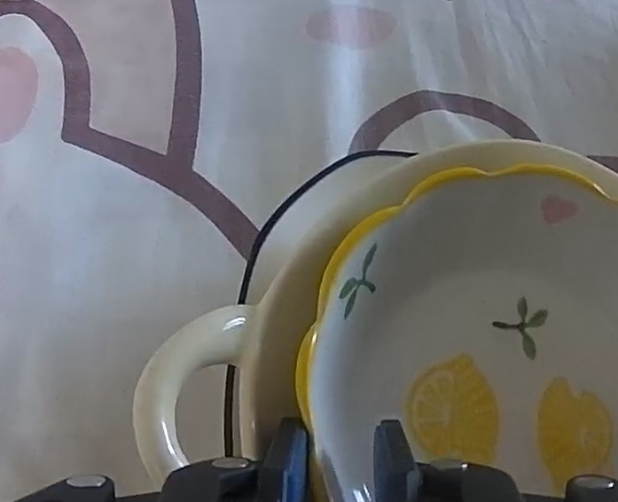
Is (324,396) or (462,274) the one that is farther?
(462,274)

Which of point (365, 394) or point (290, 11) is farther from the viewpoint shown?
point (290, 11)

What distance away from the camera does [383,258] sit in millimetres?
186

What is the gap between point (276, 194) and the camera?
0.27 m

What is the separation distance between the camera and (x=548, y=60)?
1.108 feet

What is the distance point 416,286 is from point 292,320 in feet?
0.15

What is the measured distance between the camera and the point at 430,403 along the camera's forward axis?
18.9cm

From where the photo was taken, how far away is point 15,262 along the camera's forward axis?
0.765ft

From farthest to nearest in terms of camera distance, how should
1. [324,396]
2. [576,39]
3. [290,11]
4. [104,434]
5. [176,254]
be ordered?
[576,39]
[290,11]
[176,254]
[104,434]
[324,396]

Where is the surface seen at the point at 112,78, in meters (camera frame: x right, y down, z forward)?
(-0.088, -0.077, 0.279)

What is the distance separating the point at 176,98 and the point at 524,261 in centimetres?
16.3

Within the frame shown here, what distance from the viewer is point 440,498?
9.7cm

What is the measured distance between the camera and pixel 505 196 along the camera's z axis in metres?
0.20

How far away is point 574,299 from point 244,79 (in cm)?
17.2

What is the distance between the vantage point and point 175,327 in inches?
9.20

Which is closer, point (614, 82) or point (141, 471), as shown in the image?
point (141, 471)

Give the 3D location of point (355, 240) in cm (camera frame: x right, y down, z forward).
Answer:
(1.2, -0.3, 17.6)

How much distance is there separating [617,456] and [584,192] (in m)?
0.09

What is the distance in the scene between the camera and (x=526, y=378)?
19.9 cm

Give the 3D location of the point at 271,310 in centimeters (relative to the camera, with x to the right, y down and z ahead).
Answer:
(-1.0, 1.5, 16.9)

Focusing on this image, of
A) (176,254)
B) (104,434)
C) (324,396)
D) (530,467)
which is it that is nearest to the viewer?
(324,396)

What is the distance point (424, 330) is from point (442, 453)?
3.7 centimetres

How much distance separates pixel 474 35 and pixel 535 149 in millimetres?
159
